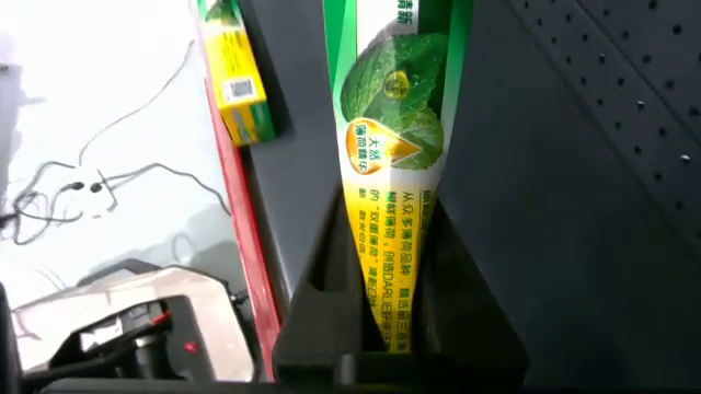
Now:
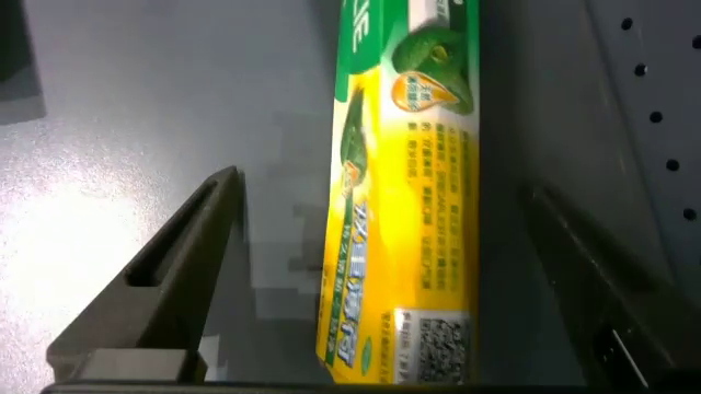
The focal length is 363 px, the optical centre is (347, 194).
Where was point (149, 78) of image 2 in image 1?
[333, 125]
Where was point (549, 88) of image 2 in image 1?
[530, 102]
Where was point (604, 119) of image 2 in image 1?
[571, 113]
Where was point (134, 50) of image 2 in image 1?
[326, 116]
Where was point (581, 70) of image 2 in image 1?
[549, 91]
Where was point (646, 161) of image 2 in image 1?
[603, 130]
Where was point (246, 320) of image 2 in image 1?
hidden
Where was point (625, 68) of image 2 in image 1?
[574, 84]
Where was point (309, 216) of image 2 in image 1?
hidden
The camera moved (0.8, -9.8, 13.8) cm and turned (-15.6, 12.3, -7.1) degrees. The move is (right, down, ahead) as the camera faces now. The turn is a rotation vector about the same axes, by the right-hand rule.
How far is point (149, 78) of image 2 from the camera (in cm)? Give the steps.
Match in image 1: (333, 125)
Lens distortion: small
With the camera's turn undone = (333, 125) rotated by (15.6, -12.3, 7.1) degrees = (264, 3)
Parallax in x = 264 - 149 = 115 px
Pixels from centre = 264 - 347 = -83 px
Depth = (focal length × move right - pixels from centre × move ahead) / parallax = (363 × 0.8 - (-83) × 13.8) / 115 = (290.4 - (-1145.4)) / 115 = 1435.8 / 115 = 12.5 cm
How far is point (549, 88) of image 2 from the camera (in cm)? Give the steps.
Match in image 1: (530, 102)
Lens distortion: small
With the camera's turn undone = (530, 102) rotated by (15.6, -12.3, 7.1) degrees = (469, 20)
Parallax in x = 469 - 549 = -80 px
Pixels from centre = 469 - 347 = 122 px
Depth = (focal length × move right - pixels from centre × move ahead) / parallax = (363 × 0.8 - 122 × 13.8) / (-80) = (290.4 - 1683.6) / (-80) = -1393.2 / (-80) = 17.4 cm
